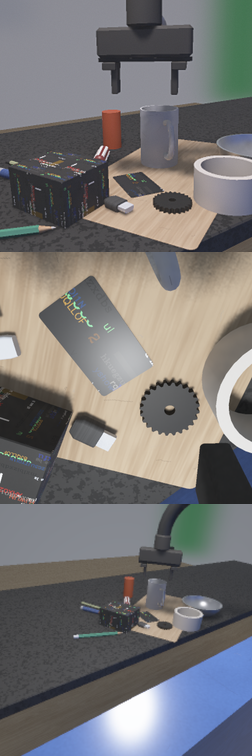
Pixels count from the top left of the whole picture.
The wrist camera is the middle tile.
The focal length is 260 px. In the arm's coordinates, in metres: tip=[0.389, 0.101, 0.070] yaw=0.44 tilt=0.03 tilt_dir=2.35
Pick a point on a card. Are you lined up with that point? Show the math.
Card: pixel (96, 336)
Spot straight below the gripper: (117, 348)
Offset right in the image: about -0.016 m
Offset up in the image: about 0.010 m
Image right, in the arm's axes = (cos(yaw), sin(yaw)) = (cos(0.44), sin(0.44)) = (0.905, 0.426)
Image up, in the arm's axes = (-sin(yaw), cos(yaw)) = (-0.426, 0.905)
Move = offset right * image right + offset up * image up = -0.016 * (0.905, 0.426) + 0.010 * (-0.426, 0.905) = (-0.019, 0.002) m
Goal = tip + move = (0.389, 0.101) + (-0.019, 0.002) = (0.370, 0.103) m
Length of the move = sqrt((-0.019)^2 + 0.002^2) = 0.019 m
Lined up (within 0.02 m)? 0.019 < 0.02, so yes
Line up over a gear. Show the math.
Gear: pixel (165, 399)
Spot straight below the gripper: (117, 348)
Offset right in the image: about 0.040 m
Offset up in the image: about -0.044 m
Image right, in the arm's axes = (cos(yaw), sin(yaw)) = (cos(0.44), sin(0.44)) = (0.905, 0.426)
Image up, in the arm's axes = (-sin(yaw), cos(yaw)) = (-0.426, 0.905)
Move = offset right * image right + offset up * image up = 0.040 * (0.905, 0.426) + (-0.044) * (-0.426, 0.905) = (0.055, -0.023) m
Goal = tip + move = (0.389, 0.101) + (0.055, -0.023) = (0.444, 0.078) m
Length of the move = sqrt(0.055^2 + (-0.023)^2) = 0.060 m
Lined up already (within 0.02 m)? 0.060 >= 0.02, so no
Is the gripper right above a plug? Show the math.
Plug: pixel (92, 433)
Spot straight below the gripper: (117, 348)
Offset right in the image: about -0.025 m
Offset up in the image: about -0.074 m
Image right, in the arm's axes = (cos(yaw), sin(yaw)) = (cos(0.44), sin(0.44)) = (0.905, 0.426)
Image up, in the arm's axes = (-sin(yaw), cos(yaw)) = (-0.426, 0.905)
Move = offset right * image right + offset up * image up = -0.025 * (0.905, 0.426) + (-0.074) * (-0.426, 0.905) = (0.009, -0.078) m
Goal = tip + move = (0.389, 0.101) + (0.009, -0.078) = (0.398, 0.023) m
Length of the move = sqrt(0.009^2 + (-0.078)^2) = 0.079 m
Lined up (within 0.02 m)? 0.079 >= 0.02, so no
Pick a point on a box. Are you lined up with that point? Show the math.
Box: pixel (16, 444)
Spot straight below the gripper: (117, 348)
Offset right in the image: about -0.066 m
Offset up in the image: about -0.052 m
Image right, in the arm's axes = (cos(yaw), sin(yaw)) = (cos(0.44), sin(0.44)) = (0.905, 0.426)
Image up, in the arm's axes = (-sin(yaw), cos(yaw)) = (-0.426, 0.905)
Move = offset right * image right + offset up * image up = -0.066 * (0.905, 0.426) + (-0.052) * (-0.426, 0.905) = (-0.038, -0.075) m
Goal = tip + move = (0.389, 0.101) + (-0.038, -0.075) = (0.351, 0.026) m
Length of the move = sqrt((-0.038)^2 + (-0.075)^2) = 0.084 m
Lined up (within 0.02 m)? 0.084 >= 0.02, so no
